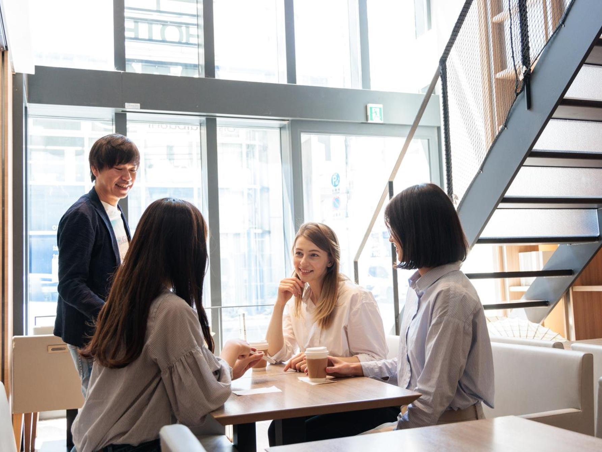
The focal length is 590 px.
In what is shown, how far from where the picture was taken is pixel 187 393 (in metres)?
1.49

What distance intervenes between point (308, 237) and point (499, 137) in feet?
4.28

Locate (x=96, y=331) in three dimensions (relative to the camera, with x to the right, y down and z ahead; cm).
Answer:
(-54, 28, 158)

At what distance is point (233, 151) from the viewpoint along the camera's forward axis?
211 inches

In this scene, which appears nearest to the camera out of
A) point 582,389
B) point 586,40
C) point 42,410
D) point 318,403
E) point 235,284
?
point 318,403

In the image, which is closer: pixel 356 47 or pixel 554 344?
pixel 554 344

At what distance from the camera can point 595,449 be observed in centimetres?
108

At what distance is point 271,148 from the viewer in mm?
5497

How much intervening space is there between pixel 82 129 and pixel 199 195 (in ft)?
3.63

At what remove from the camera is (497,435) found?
119cm

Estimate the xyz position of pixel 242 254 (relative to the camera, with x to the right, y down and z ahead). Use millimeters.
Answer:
(-520, 257, 5275)

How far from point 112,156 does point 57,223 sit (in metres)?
2.66

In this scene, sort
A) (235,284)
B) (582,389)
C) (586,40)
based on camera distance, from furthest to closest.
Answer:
1. (235,284)
2. (586,40)
3. (582,389)

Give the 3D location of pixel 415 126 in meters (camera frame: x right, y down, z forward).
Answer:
(0.73, -0.63, 3.75)

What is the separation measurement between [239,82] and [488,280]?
2.84m

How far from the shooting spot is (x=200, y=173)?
526cm

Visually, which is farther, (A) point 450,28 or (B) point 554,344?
(A) point 450,28

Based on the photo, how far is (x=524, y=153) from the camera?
294cm

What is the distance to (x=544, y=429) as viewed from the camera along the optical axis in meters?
1.23

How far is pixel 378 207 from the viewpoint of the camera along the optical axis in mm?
4097

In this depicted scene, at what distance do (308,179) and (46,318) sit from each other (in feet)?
8.23

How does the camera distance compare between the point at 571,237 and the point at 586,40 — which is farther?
the point at 571,237

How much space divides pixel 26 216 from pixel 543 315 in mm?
3864
